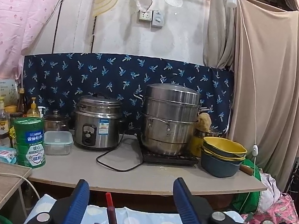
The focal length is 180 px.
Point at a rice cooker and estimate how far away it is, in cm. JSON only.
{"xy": [97, 125], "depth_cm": 85.0}
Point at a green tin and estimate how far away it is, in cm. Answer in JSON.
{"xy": [30, 142], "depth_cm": 60.0}
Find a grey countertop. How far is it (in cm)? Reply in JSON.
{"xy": [147, 178], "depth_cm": 70.3}
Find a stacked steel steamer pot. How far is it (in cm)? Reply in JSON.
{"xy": [170, 120], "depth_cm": 77.7}
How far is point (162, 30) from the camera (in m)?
1.11
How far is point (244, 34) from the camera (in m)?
0.88
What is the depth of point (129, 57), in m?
1.04
